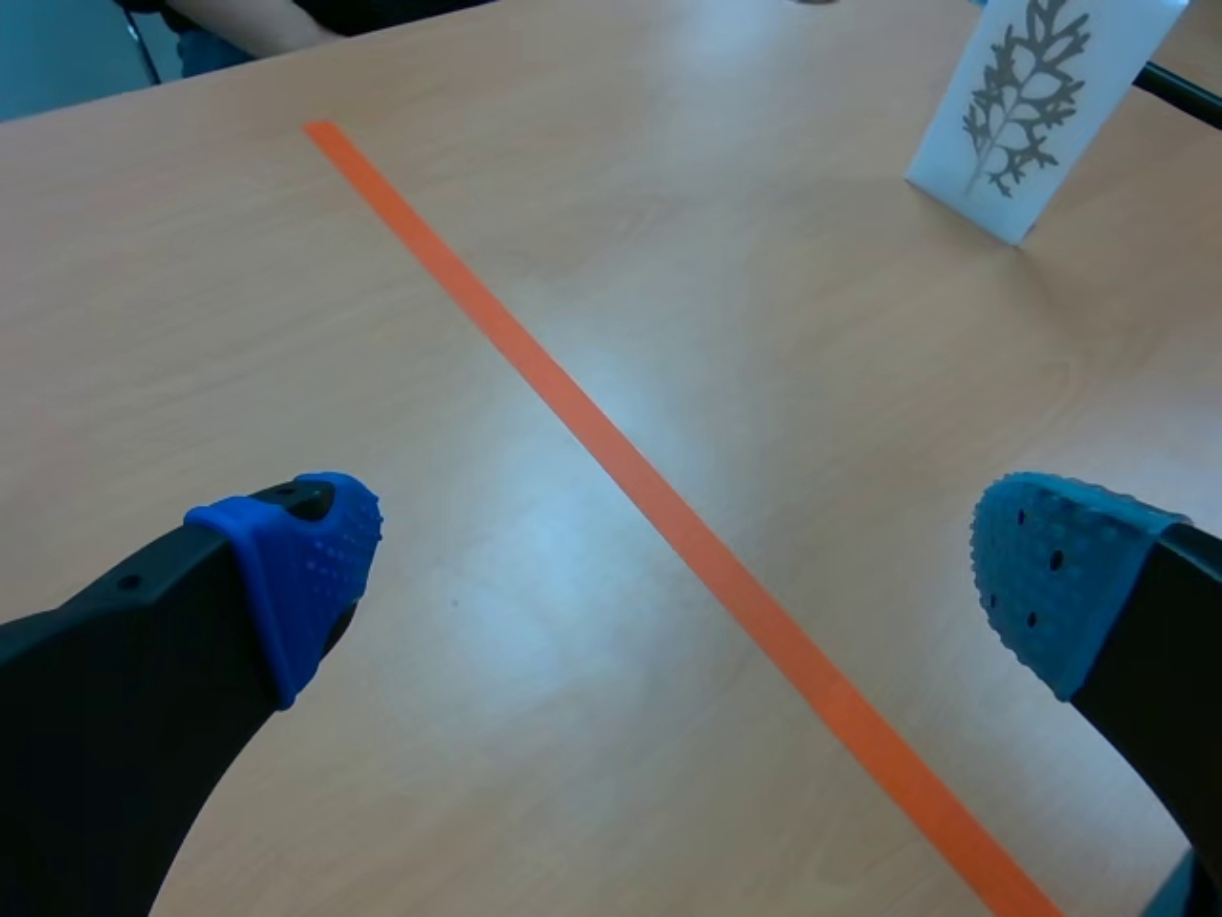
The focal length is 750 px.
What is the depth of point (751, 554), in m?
0.34
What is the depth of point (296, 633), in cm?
9.2
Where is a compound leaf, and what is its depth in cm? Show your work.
Position in the image: (1032, 106)
Opposite edges: (982, 84), (1073, 114)
Size in the image = √((1073 − 982)² + (114 − 84)²) = 96 px
Real size ≈ 5.5 cm
Distance from the camera = focal length × real size ÷ size in the image = 750 × 5.5 ÷ 96 = 43.0 cm
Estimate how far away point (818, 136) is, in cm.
53.9
